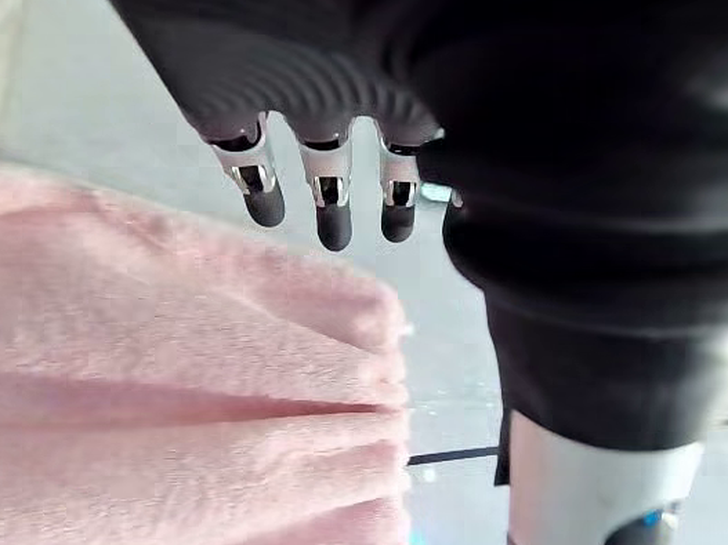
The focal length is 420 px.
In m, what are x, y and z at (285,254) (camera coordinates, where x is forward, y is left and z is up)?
(0.252, 0.046, 0.010)

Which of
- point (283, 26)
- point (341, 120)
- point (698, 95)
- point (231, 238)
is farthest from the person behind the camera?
point (231, 238)

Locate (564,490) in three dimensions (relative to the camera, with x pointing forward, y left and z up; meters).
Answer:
(0.067, -0.034, -0.037)

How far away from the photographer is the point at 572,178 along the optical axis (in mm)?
53

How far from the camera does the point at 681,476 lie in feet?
0.223

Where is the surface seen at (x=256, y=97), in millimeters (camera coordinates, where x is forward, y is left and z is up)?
(87, 21, 35)

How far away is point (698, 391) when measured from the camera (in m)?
0.060

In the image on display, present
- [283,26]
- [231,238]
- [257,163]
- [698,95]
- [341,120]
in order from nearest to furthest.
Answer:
[698,95] < [283,26] < [341,120] < [257,163] < [231,238]

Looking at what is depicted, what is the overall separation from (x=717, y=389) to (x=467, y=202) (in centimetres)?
5.0

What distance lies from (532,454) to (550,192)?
4.4 cm

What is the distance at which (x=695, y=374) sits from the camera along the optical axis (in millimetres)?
58

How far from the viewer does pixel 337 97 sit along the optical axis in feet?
0.275

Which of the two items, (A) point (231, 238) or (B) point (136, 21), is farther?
(A) point (231, 238)

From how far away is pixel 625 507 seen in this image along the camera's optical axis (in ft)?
0.197

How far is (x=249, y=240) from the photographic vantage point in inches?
9.79

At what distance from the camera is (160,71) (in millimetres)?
84

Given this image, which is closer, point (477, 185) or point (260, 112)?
point (477, 185)

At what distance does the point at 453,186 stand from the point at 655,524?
66mm

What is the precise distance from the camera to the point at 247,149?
12.4 cm

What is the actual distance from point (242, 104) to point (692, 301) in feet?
0.288

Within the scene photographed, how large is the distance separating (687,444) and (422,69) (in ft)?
0.238

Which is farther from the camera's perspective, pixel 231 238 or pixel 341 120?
pixel 231 238
